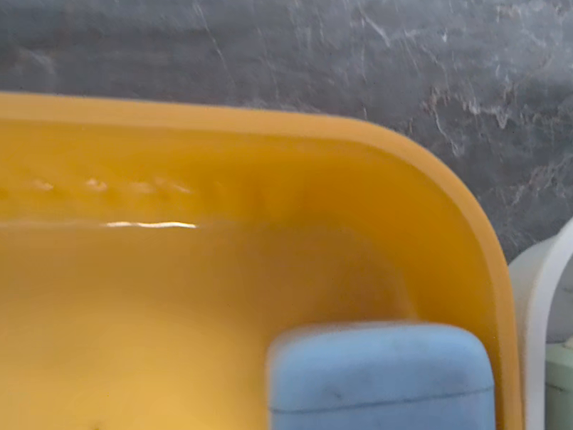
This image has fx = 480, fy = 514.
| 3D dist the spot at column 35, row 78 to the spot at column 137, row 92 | 3 cm |
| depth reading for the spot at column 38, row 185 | 17 cm |
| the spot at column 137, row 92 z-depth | 20 cm |
